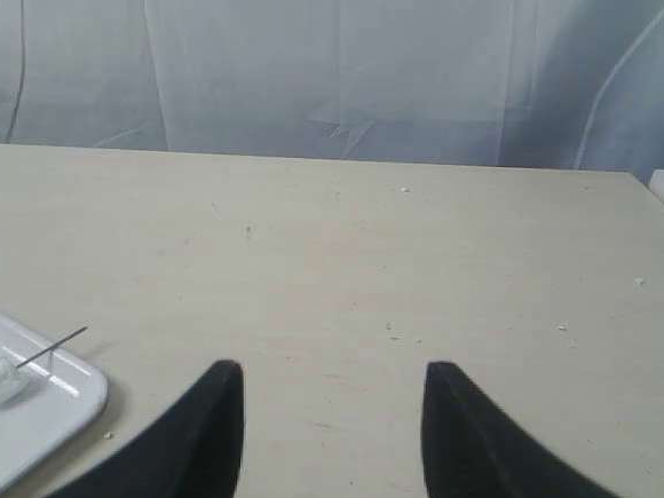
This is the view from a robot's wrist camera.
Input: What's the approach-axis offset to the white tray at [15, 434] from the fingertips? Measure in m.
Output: Estimated 0.166 m.
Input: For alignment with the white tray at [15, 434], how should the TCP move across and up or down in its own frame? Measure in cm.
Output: The gripper should go 18.0 cm left and 13.8 cm down.
